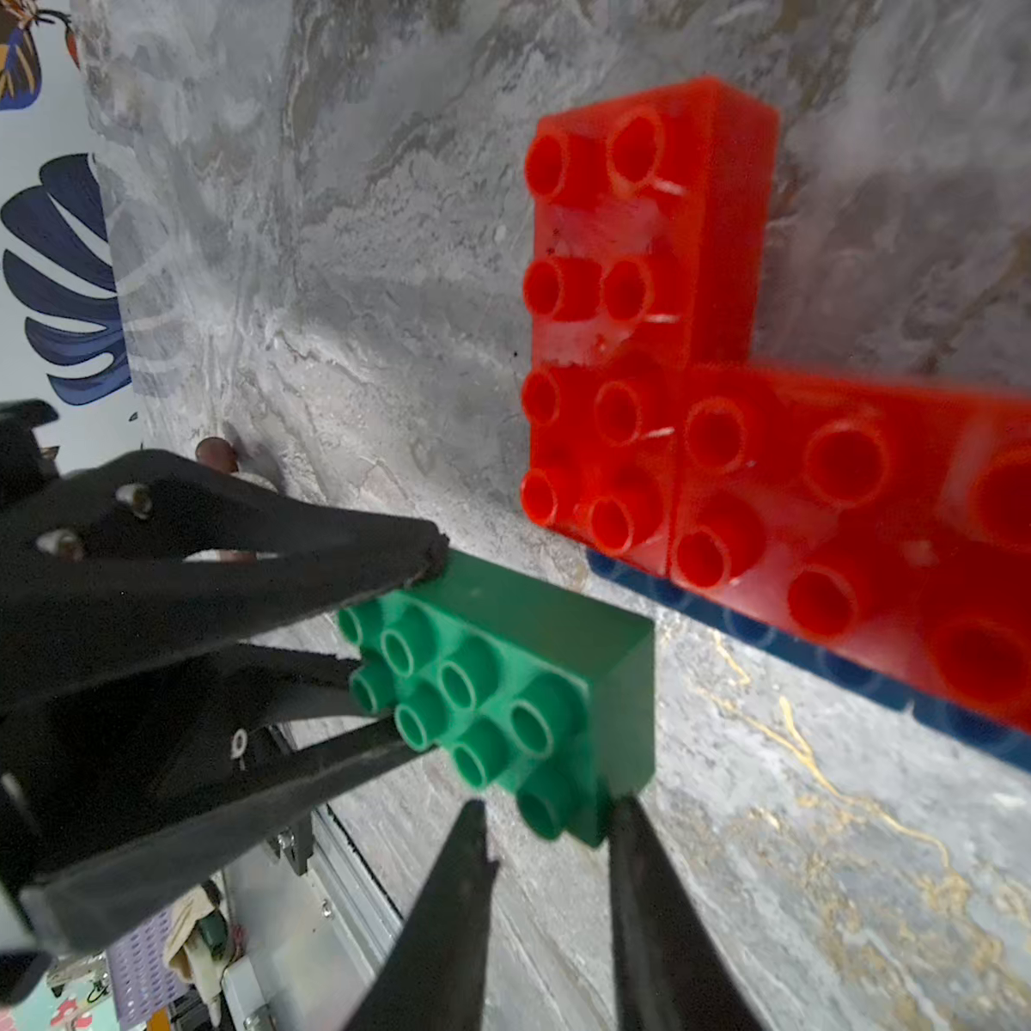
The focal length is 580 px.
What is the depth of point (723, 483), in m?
0.080
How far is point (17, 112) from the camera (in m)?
0.452
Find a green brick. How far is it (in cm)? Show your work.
Pixel: (514, 671)
Edges: (398, 591), (653, 768)
Size in the image = √((653 − 398)² + (768 − 591)²) = 310 px
Actual size ≈ 5.8 cm
Depth = focal length × actual size / size in the image = 580 × 5.8 / 310 = 10.9 cm
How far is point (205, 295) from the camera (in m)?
0.319
